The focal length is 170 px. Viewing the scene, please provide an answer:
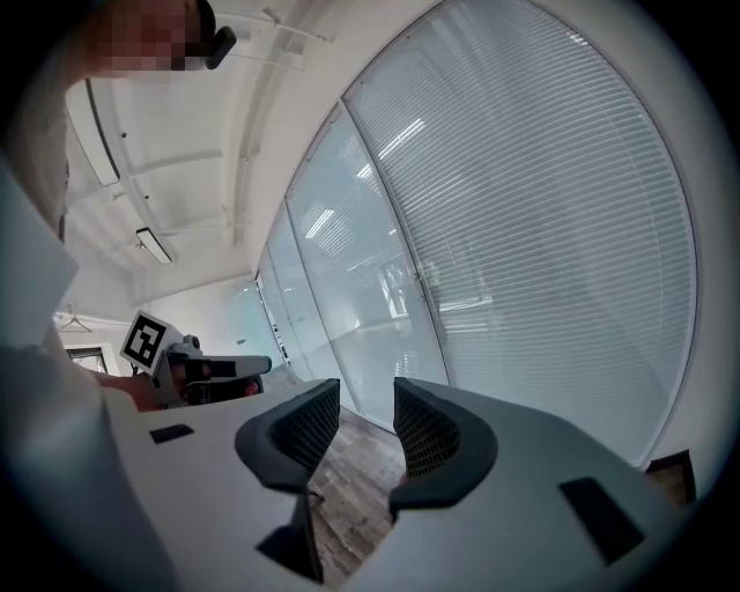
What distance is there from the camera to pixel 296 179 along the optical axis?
133.0cm

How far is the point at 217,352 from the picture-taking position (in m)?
2.978

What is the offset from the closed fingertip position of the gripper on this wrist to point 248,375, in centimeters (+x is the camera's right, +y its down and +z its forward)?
(-13.7, 4.6, 6.7)

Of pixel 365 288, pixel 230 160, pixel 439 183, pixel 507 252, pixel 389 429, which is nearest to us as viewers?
pixel 507 252

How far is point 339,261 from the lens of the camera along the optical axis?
1.177m

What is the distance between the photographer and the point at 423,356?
0.865m

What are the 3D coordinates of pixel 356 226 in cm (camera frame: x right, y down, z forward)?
(-6.9, -38.6, 96.8)

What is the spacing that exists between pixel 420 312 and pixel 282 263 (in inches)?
71.36

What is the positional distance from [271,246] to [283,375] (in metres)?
2.814

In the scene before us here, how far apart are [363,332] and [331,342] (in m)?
0.551

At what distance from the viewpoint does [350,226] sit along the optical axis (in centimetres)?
100.2

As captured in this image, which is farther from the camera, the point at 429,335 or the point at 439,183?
the point at 429,335

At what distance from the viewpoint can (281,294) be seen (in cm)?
233.4

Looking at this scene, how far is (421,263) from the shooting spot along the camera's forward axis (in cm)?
77.2

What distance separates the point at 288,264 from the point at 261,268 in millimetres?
1517

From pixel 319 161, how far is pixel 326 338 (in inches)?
58.95

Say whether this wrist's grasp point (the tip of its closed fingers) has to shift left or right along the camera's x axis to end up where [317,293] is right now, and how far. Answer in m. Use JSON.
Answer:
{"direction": "left", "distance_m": 0.452}

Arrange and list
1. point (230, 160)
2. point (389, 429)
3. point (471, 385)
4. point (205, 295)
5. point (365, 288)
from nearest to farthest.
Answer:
point (471, 385) < point (365, 288) < point (389, 429) < point (230, 160) < point (205, 295)

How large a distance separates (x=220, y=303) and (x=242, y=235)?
1638 millimetres

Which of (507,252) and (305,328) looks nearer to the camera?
(507,252)

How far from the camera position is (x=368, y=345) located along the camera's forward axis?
118.9 centimetres

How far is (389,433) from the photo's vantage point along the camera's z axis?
1.276 m

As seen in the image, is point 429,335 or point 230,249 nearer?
point 429,335

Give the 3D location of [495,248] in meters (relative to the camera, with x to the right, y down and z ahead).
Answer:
(0.454, -0.161, 0.535)

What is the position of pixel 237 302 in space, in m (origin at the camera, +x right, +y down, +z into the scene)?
(-2.995, 0.217, 3.450)

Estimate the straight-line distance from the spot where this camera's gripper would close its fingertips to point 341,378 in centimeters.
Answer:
177.2

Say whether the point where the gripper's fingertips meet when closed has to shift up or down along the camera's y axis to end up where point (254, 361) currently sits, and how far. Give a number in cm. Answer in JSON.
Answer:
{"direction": "down", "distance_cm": 3.3}
